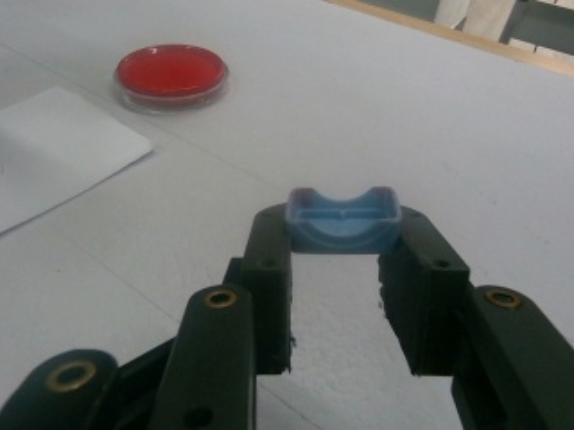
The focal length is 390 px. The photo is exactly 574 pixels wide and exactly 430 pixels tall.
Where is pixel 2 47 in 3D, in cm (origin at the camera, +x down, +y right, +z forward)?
(-13.5, -22.8, 32.0)

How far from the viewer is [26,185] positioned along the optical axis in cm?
21.1

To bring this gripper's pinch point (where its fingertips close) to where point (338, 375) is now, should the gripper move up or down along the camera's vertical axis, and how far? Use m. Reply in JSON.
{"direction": "down", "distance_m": 0.055}

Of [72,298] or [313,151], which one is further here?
[313,151]

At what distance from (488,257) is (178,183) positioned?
0.170 metres

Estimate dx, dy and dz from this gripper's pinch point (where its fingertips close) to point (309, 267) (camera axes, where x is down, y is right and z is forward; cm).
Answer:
(1.9, -0.3, 7.2)

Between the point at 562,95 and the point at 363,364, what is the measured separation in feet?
1.031

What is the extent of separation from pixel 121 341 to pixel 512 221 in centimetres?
20.5

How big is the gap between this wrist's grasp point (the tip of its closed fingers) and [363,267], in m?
0.079

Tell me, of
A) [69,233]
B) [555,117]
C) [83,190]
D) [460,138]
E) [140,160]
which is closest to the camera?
[69,233]

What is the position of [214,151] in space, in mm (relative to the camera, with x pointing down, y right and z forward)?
(-39, -44, 242)

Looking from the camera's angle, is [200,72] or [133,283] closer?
[133,283]

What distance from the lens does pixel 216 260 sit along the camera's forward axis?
0.604 feet

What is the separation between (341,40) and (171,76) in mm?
177

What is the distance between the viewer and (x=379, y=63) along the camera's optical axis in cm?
34.0

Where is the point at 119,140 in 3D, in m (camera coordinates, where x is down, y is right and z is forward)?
(-0.046, -0.102, 0.242)

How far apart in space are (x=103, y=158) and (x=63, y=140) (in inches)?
1.25

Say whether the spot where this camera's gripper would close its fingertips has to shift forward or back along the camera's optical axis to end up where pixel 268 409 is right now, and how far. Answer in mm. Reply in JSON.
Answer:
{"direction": "forward", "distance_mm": 27}

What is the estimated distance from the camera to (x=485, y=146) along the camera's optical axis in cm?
26.4

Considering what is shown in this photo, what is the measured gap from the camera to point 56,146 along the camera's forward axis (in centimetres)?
23.6

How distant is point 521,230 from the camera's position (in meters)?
0.209

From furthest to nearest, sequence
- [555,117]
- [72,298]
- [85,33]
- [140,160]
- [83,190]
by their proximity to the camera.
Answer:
[85,33] > [555,117] > [140,160] > [83,190] > [72,298]

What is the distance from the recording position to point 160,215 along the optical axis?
0.661ft

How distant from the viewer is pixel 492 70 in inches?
13.69

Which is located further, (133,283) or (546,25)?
(546,25)

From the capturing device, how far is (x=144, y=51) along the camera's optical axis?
29.9 centimetres

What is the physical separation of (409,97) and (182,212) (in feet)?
0.662
